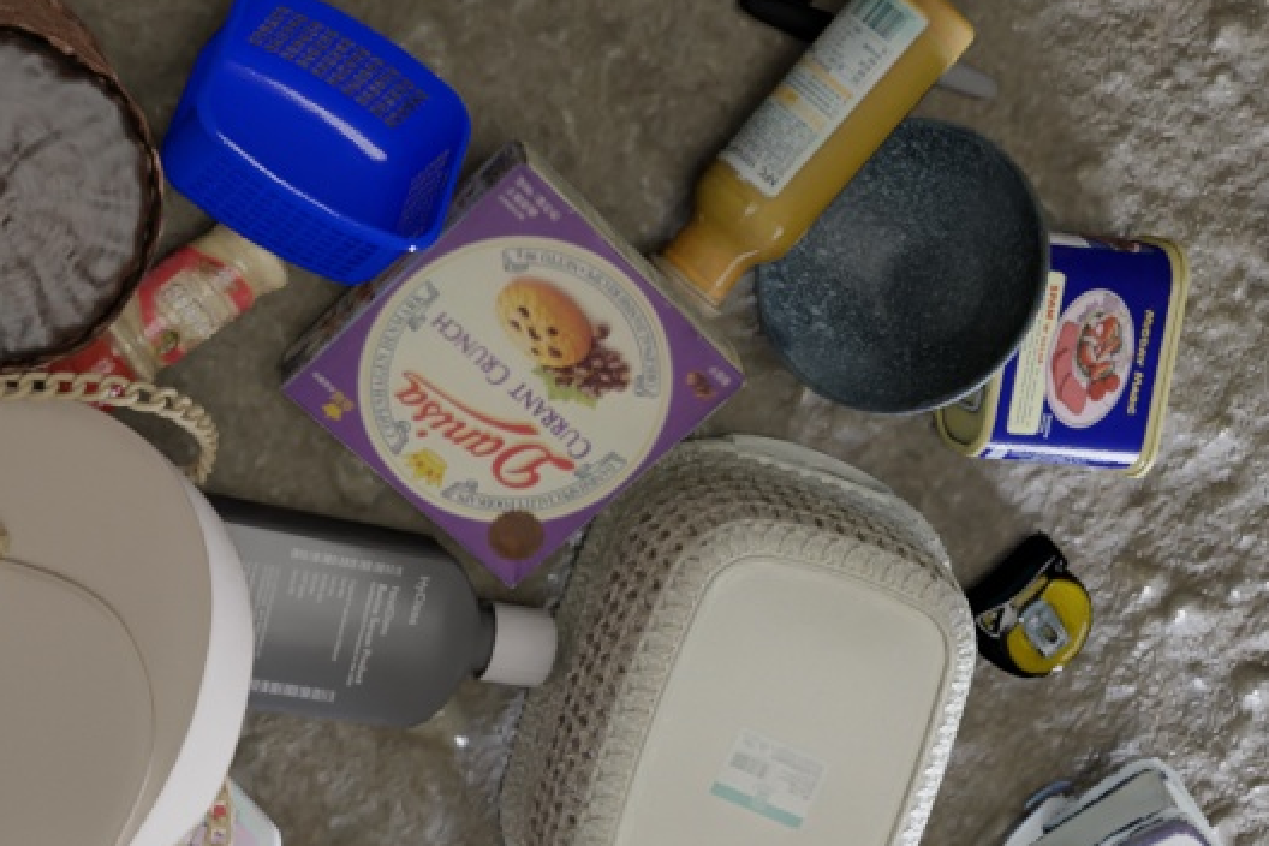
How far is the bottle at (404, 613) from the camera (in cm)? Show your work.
Edges: (213, 497), (547, 675)
Physical size ≈ 16.8 cm
Size in the image = √((547 − 213)² + (675 − 497)²) = 378 px
Focal length ≈ 2210 px
Distance = focal length × physical size / size in the image = 2210 × 16.8 / 378 = 98.2 cm
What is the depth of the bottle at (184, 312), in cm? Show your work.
Edges: (56, 372), (242, 236)
Physical size ≈ 9.7 cm
Size in the image = √((242 − 56)² + (372 − 236)²) = 230 px
Distance = focal length × physical size / size in the image = 2210 × 9.7 / 230 = 93.2 cm
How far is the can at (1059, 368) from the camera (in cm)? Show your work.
Edges: (936, 410), (1166, 409)
Physical size ≈ 11.0 cm
Size in the image = √((1166 − 936)² + (410 − 409)²) = 230 px
Distance = focal length × physical size / size in the image = 2210 × 11.0 / 230 = 105.7 cm
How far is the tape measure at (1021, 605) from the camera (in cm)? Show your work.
Edges: (998, 558), (1067, 663)
Physical size ≈ 6.2 cm
Size in the image = √((1067 − 998)² + (663 − 558)²) = 126 px
Distance = focal length × physical size / size in the image = 2210 × 6.2 / 126 = 108.7 cm
